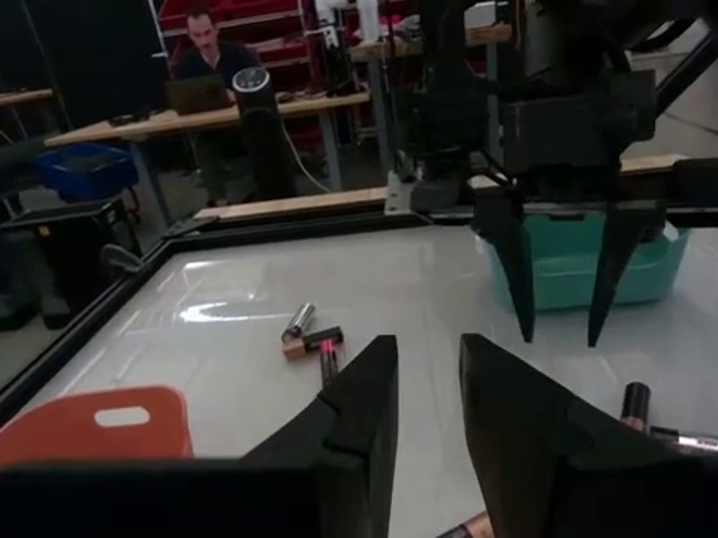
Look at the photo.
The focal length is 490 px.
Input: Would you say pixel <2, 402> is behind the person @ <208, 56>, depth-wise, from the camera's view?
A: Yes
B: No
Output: B
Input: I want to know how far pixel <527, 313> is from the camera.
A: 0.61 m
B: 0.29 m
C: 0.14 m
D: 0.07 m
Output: B
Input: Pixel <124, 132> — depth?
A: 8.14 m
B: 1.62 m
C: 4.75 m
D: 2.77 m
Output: D
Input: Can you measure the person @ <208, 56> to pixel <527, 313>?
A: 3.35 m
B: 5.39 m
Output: A
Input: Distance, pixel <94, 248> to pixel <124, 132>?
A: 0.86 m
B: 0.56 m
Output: A
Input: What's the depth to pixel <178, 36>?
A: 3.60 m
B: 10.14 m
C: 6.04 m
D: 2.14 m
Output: A
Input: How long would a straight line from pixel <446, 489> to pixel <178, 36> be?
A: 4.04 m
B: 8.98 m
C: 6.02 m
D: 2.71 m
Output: A
